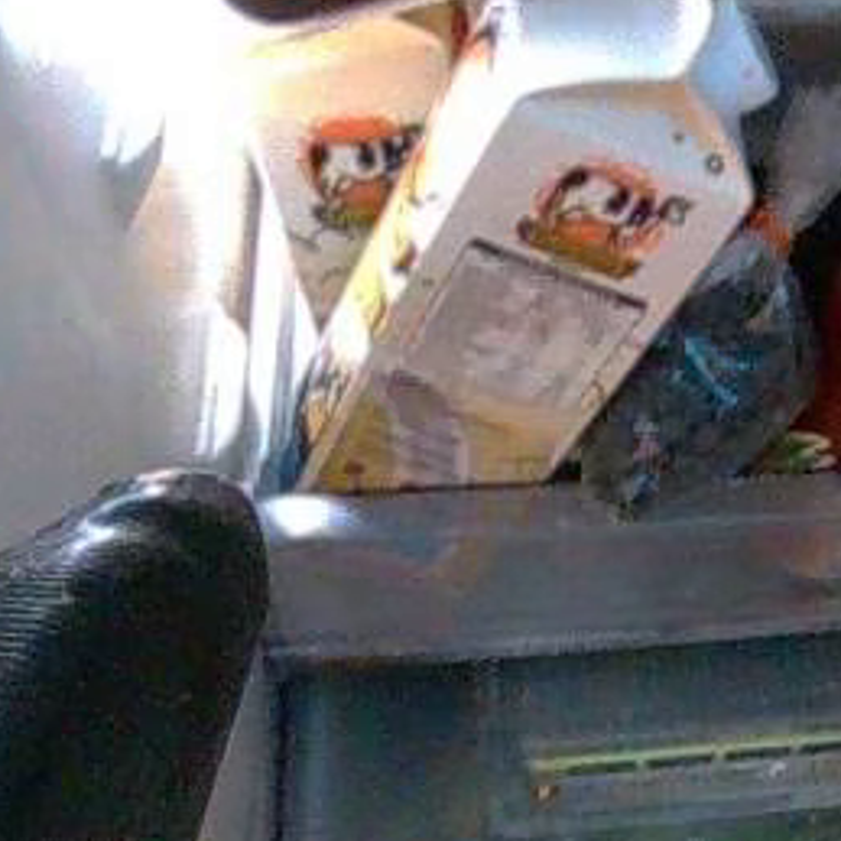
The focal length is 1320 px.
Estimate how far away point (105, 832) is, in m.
0.073
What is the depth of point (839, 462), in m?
0.420
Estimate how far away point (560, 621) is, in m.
0.457
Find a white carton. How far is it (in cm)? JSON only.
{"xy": [569, 196], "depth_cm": 32.2}
